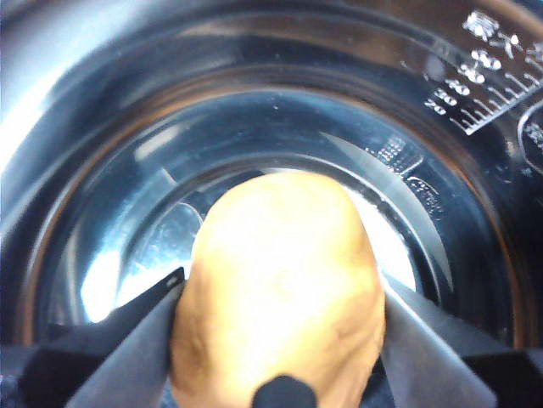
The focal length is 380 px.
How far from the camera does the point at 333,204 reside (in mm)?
100

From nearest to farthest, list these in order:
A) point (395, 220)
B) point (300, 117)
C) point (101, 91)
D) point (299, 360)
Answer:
point (299, 360) → point (101, 91) → point (300, 117) → point (395, 220)

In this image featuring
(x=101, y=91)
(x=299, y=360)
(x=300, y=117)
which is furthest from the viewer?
(x=300, y=117)

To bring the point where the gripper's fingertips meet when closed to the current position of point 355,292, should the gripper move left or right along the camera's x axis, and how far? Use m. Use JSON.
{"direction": "right", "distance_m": 0.019}

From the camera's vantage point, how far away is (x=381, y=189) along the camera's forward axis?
168 millimetres

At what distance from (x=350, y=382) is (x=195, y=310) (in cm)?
4.2

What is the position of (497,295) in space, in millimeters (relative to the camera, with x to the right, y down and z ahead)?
(82, 35, 145)

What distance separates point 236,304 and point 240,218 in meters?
0.022

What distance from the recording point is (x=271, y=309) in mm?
86

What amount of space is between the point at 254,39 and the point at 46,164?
0.264ft

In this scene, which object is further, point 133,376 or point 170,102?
point 170,102

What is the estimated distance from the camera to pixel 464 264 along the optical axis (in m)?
0.154

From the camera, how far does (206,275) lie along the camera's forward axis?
0.314ft

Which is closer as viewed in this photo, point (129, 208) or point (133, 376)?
point (133, 376)

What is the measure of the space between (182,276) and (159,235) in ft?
0.150

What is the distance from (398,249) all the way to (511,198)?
5.7 centimetres

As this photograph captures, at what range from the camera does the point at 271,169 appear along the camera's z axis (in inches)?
6.75

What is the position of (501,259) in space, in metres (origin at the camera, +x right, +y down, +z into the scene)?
(0.081, 0.021, 0.140)

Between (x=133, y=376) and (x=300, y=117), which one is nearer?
(x=133, y=376)

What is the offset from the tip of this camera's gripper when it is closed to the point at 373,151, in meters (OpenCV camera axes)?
(0.038, -0.046, 0.020)

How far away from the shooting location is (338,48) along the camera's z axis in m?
0.115

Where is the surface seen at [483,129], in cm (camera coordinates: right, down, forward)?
(6.0, -2.1, 11.2)

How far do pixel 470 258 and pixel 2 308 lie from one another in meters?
0.170

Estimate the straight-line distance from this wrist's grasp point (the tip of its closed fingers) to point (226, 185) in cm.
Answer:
5.6

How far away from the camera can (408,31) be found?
0.322 feet

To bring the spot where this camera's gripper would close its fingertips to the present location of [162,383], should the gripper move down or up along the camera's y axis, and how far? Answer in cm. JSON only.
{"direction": "down", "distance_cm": 2.5}

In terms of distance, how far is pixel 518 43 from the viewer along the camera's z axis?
0.083 metres
